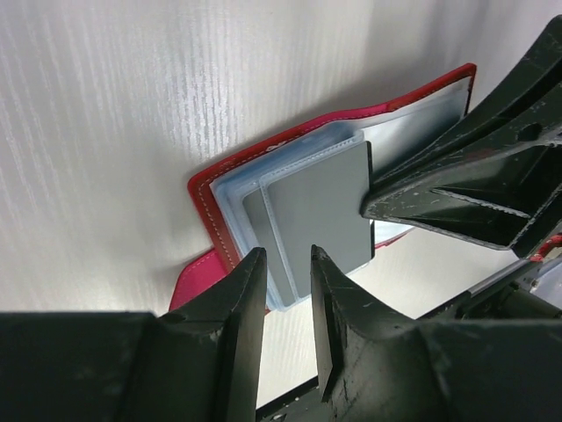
[request] Tell me the distance from the viewpoint to point (222, 243).
A. 25 cm
B. 37 cm
C. 17 cm
[reply] C. 17 cm
[request] Tell me the distance from the viewpoint to point (299, 31).
A. 15 cm
B. 10 cm
C. 21 cm
[reply] A. 15 cm
[request] Tell me the distance from the viewpoint to point (33, 40).
A. 10 cm
B. 5 cm
[reply] A. 10 cm
[request] Tell me the distance from the viewpoint to point (432, 82).
A. 41 cm
B. 19 cm
C. 88 cm
[reply] B. 19 cm
[request] Tell me the distance from the viewpoint to point (463, 219).
A. 29 cm
B. 19 cm
[reply] B. 19 cm
